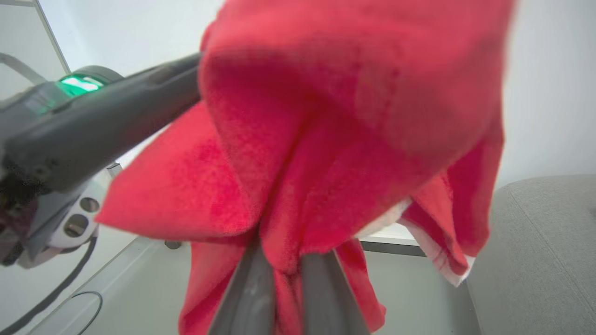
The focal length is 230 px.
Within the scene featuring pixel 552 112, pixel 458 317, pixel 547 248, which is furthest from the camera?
pixel 458 317

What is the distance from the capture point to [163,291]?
29.07 inches

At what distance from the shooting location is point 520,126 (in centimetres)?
45.2

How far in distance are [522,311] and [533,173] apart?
362mm

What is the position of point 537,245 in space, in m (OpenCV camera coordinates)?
(0.325, 0.082, 0.297)

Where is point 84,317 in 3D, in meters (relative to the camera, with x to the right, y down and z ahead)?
(-0.693, 0.426, 0.695)

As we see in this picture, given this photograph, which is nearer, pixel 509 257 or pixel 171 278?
pixel 509 257

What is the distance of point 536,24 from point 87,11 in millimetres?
1104

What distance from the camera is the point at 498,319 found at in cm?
32.4

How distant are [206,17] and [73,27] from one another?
505mm

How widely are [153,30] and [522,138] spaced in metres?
0.937

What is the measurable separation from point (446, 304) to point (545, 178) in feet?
1.166

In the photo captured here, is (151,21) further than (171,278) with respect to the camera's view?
No

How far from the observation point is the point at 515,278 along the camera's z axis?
1.005 feet

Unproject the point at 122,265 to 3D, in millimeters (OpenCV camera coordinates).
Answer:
(-668, 303, 843)

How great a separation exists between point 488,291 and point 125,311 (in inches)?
37.33

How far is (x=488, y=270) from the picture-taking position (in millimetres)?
375

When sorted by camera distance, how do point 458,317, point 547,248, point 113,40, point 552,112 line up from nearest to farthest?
point 547,248, point 552,112, point 458,317, point 113,40

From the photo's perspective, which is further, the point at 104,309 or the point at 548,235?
the point at 104,309

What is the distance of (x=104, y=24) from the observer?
2.094ft

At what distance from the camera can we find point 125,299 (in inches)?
29.01

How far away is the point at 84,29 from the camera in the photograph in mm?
664

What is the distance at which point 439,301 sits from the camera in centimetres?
55.9
